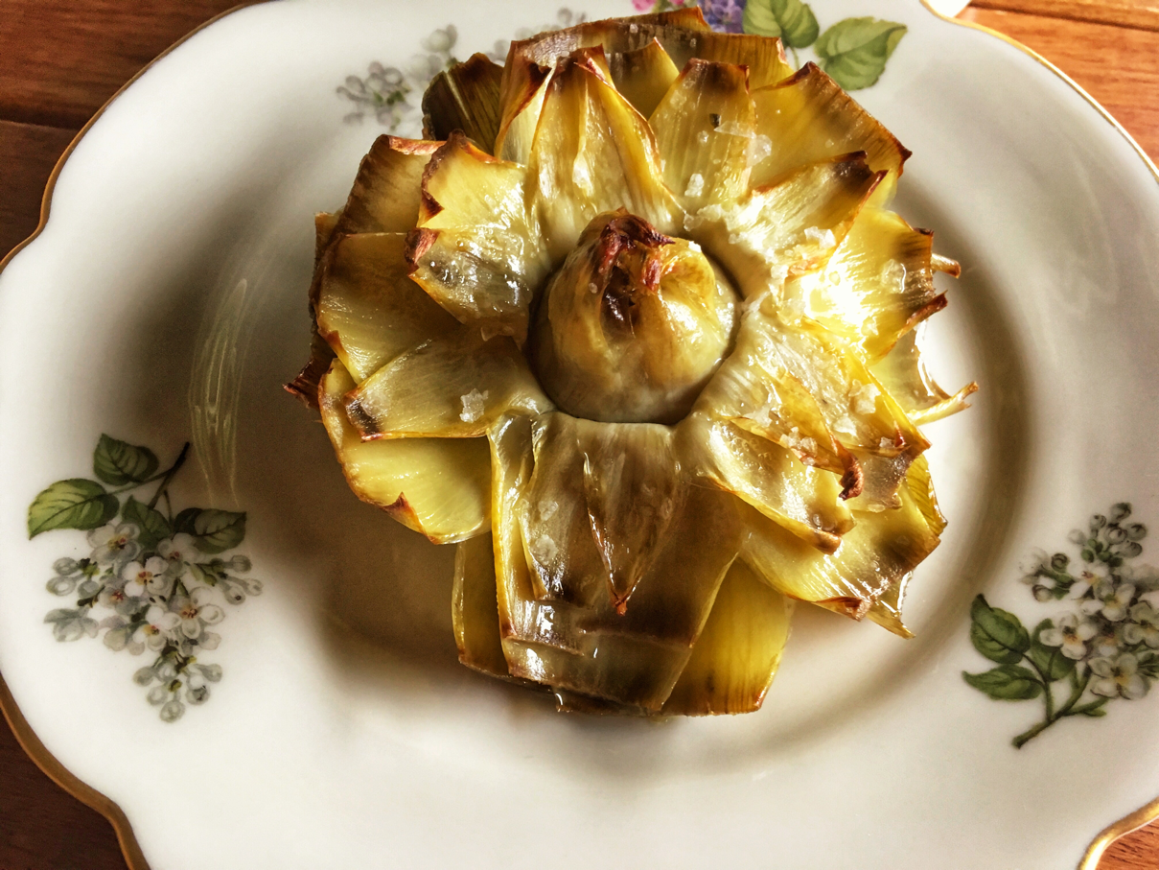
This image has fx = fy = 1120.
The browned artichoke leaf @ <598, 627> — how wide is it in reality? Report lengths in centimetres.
3.6 cm
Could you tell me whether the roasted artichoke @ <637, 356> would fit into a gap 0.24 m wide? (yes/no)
yes
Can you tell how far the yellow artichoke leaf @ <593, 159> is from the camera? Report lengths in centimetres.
17.3 cm
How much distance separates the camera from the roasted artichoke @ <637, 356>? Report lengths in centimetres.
16.6 cm
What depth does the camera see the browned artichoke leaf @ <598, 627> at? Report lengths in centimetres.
16.8 cm
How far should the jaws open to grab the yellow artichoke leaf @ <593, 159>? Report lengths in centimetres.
2.4 cm
